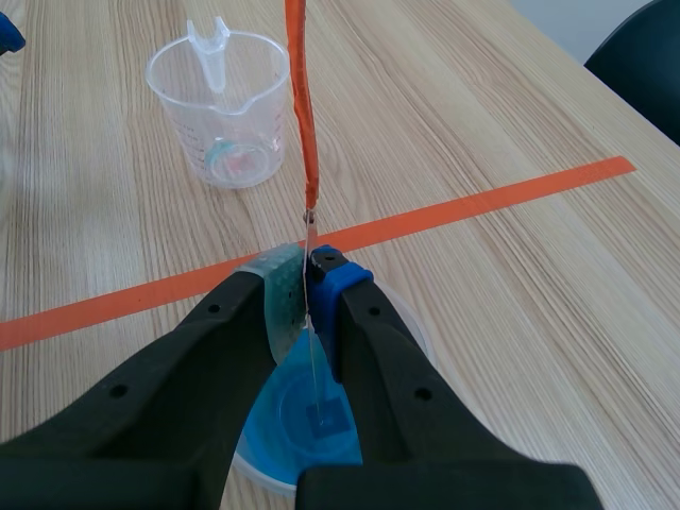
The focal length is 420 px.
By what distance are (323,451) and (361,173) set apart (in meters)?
0.214

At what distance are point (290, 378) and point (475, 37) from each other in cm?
43.6

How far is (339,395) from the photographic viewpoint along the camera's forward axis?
0.227 metres

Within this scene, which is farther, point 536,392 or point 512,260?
point 512,260

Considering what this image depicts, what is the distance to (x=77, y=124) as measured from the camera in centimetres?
36.2

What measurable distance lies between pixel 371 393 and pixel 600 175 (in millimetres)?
364

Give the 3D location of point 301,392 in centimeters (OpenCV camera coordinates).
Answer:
(-2.5, 7.7, 22.8)

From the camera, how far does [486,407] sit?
0.244 meters

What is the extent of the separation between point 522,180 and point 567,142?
7.4cm

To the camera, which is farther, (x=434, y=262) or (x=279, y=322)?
(x=434, y=262)

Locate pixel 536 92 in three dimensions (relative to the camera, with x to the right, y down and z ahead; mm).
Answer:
(192, -162, 418)

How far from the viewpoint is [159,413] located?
0.066 meters

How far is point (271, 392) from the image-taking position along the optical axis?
22.7cm

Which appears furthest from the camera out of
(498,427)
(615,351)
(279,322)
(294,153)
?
(294,153)

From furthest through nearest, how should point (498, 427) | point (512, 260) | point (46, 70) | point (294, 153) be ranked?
point (46, 70)
point (294, 153)
point (512, 260)
point (498, 427)

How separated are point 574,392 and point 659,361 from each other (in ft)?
0.215

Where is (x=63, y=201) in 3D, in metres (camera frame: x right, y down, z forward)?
(-0.217, -0.039, 0.314)

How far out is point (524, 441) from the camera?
234 millimetres

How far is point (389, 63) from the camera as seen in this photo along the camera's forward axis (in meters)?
0.435

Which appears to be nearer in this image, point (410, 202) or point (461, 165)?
point (410, 202)

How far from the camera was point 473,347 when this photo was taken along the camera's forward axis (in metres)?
0.265

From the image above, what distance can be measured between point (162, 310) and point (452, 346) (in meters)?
0.188

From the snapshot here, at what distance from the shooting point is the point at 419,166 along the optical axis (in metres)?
0.352
